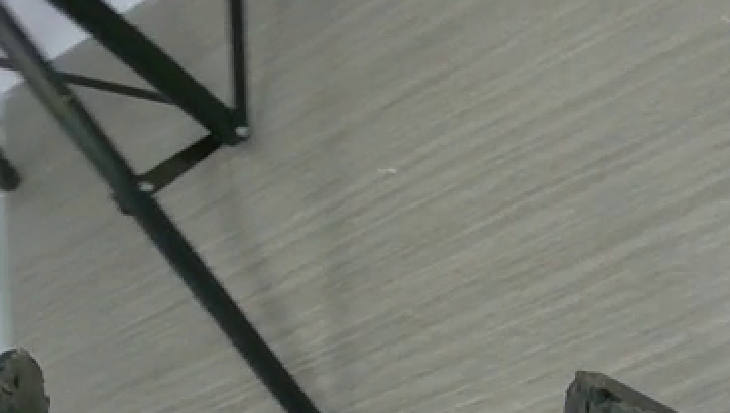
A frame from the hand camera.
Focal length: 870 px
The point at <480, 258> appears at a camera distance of 16.8in.
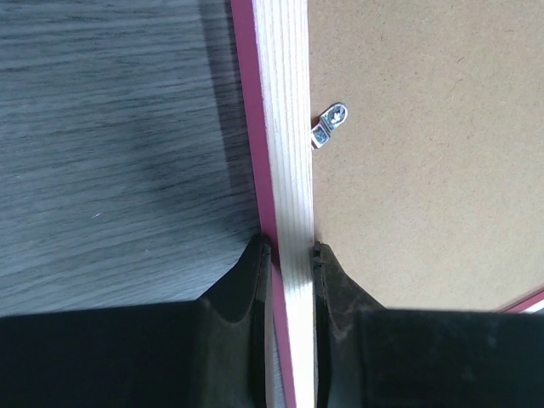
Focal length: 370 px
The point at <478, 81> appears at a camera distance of 5.8in.
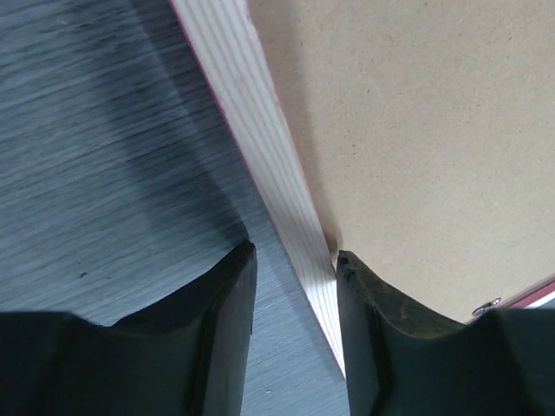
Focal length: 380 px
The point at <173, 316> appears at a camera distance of 3.1in.
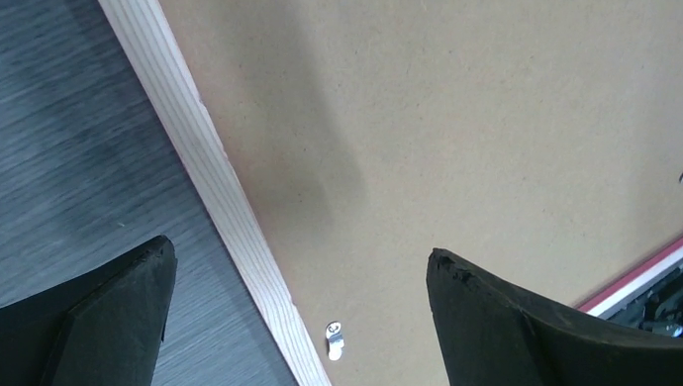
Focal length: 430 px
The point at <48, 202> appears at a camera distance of 5.4in.
